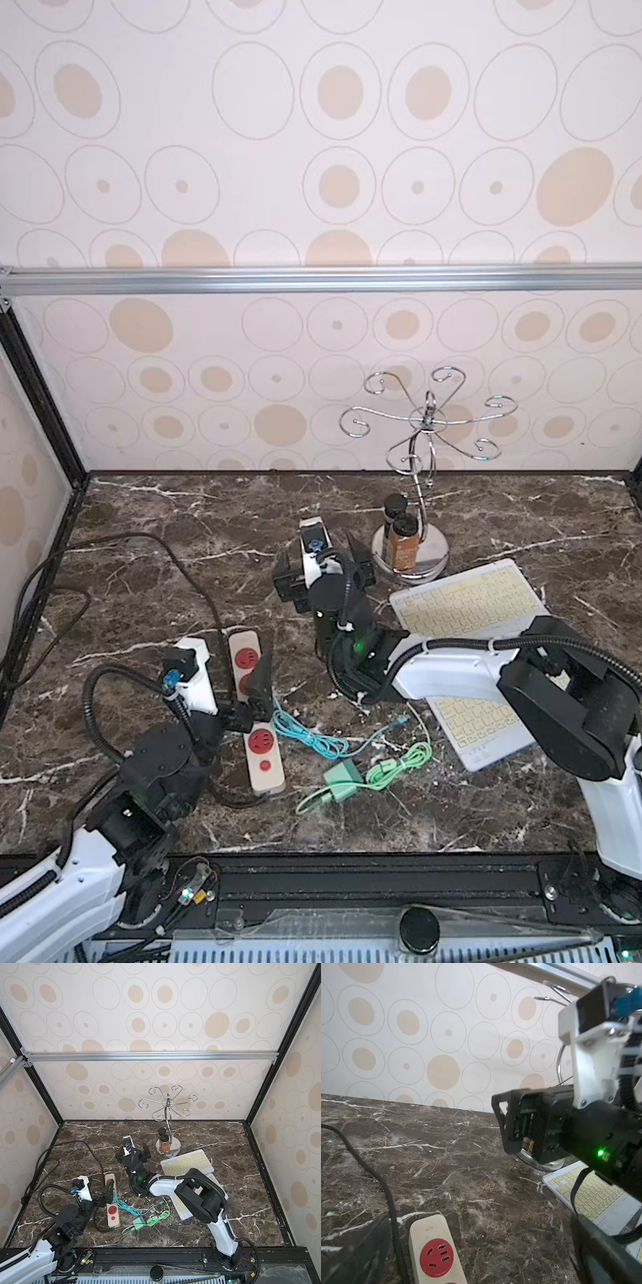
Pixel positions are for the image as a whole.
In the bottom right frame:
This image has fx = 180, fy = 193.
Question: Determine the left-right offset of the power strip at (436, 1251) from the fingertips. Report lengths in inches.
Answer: left by 1.9 inches

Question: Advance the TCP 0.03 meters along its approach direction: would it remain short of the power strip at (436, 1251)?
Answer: yes

